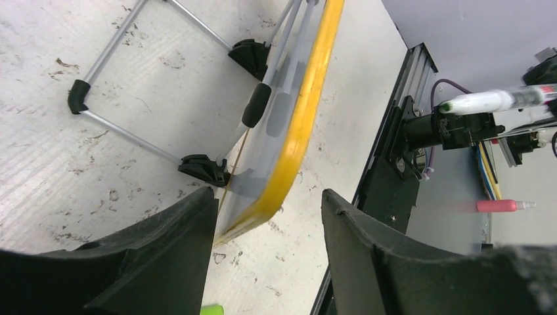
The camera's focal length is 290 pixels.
Projected onto the approach axis, the distance from the fingertips to the marker comes to 14 millimetres.
The lateral correction needed for the marker is to the right.
